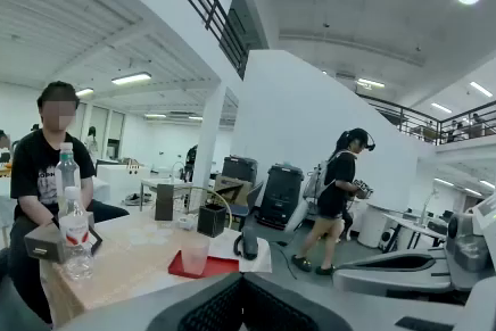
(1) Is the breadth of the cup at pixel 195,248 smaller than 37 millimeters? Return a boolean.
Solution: false
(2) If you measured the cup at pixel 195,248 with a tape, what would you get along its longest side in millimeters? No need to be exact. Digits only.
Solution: 108
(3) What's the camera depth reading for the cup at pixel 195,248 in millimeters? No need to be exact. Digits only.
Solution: 404
